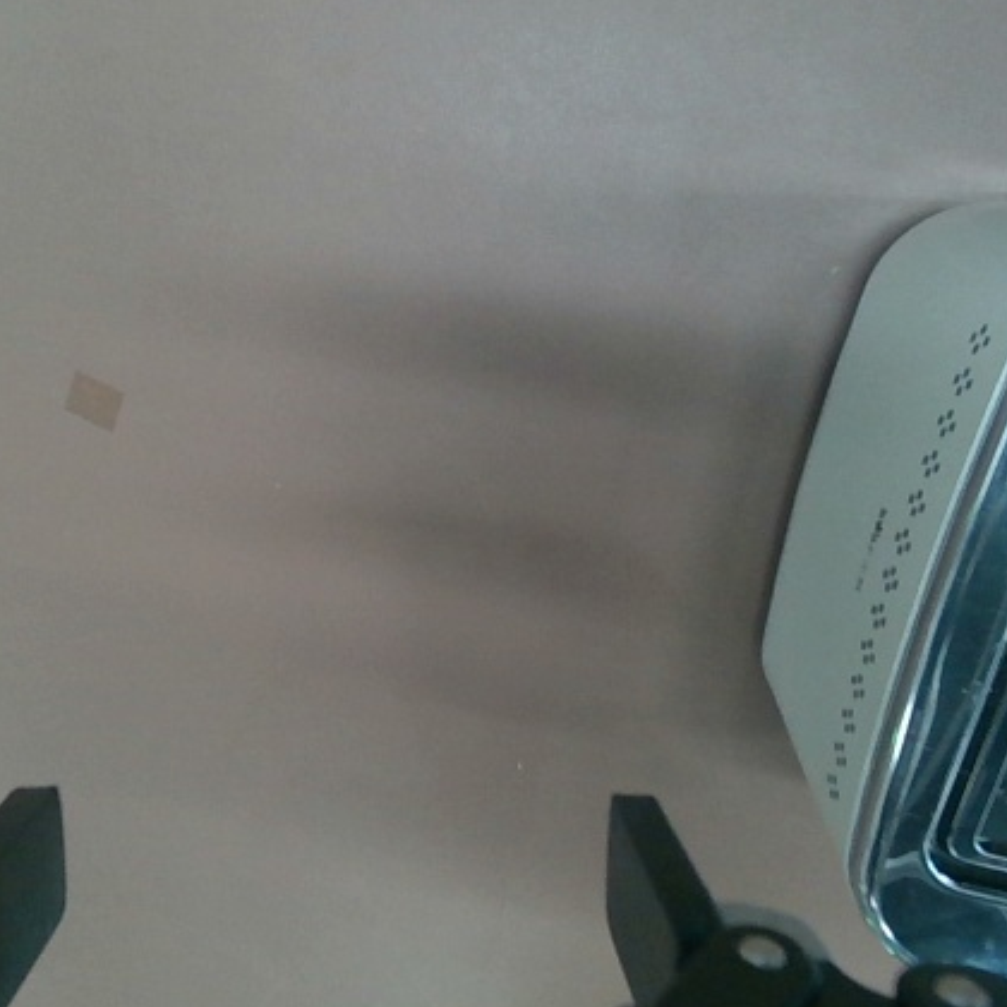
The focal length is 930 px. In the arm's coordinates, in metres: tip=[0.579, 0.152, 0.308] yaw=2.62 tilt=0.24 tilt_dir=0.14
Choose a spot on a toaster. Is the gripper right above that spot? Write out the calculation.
Toaster: at (967, 629)
Going straight down, the gripper lands at: (495, 436)
Error right in the picture ≈ 0.152 m
Error up in the picture ≈ -0.013 m
Picture right, in the arm's axes = (cos(yaw), sin(yaw)) = (cos(2.62), sin(2.62)) = (-0.867, 0.498)
Picture up, in the arm's axes = (-sin(yaw), cos(yaw)) = (-0.498, -0.867)
Move = error right × picture right + error up × picture up = 0.152 × (-0.867, 0.498) + (-0.013) × (-0.498, -0.867) = (-0.125, 0.087) m
New position = tip + move = (0.579, 0.152) + (-0.125, 0.087) = (0.454, 0.239) m
Distance to move = √((-0.125)² + 0.087²) = 0.152 m
Lined up (within 0.02 m)? 0.152 ≥ 0.02, so no
